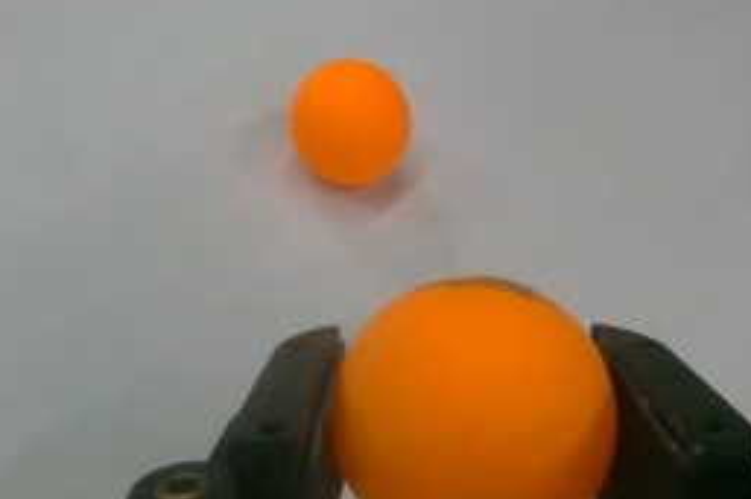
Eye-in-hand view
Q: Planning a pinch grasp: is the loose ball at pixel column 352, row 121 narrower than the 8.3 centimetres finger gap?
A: yes
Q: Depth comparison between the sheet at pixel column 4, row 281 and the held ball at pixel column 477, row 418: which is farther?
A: sheet
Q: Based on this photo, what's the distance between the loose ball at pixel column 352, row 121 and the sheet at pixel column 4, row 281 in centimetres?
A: 11.1
